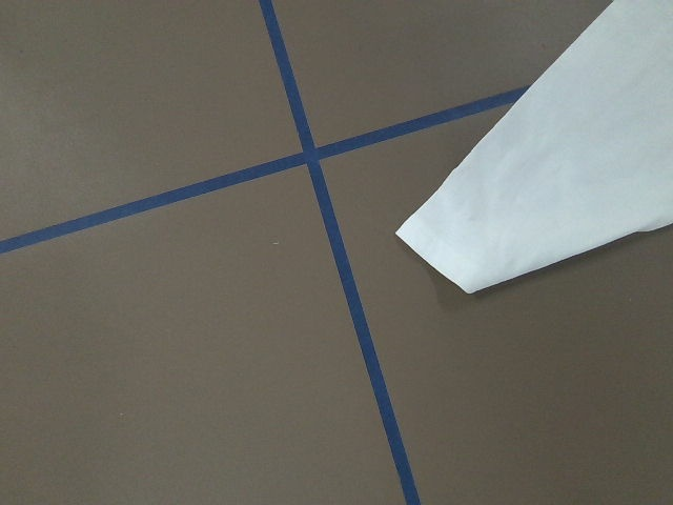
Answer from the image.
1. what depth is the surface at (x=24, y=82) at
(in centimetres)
40.9
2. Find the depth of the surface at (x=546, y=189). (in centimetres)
38.0
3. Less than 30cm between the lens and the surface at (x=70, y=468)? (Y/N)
N
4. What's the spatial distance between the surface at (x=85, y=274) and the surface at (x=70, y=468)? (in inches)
5.9
